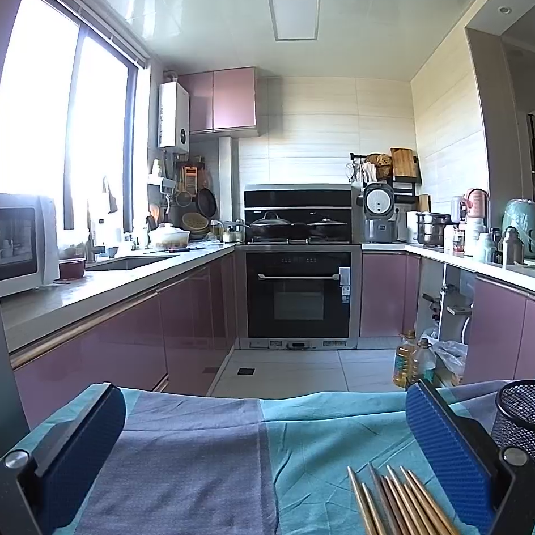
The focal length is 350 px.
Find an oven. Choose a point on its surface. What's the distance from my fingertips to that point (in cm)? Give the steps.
Where the fingertips would meet: pixel (262, 378), depth ~ 13.1 cm
Oven: pixel (303, 291), depth ~ 243.1 cm
Ahead = object depth - fingertip depth = 243.1 - 13.1 = 230.0 cm
Right of the fingertips ~ 28.1 cm
Down from the fingertips ~ -0.6 cm
Straight-line distance = sqrt(ahead**2 + right**2 + down**2) = sqrt(230.0**2 + 28.1**2 + (-0.6)**2) = 231.7 cm
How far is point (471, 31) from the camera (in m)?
1.362
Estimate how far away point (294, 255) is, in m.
2.392
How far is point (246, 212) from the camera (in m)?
2.754
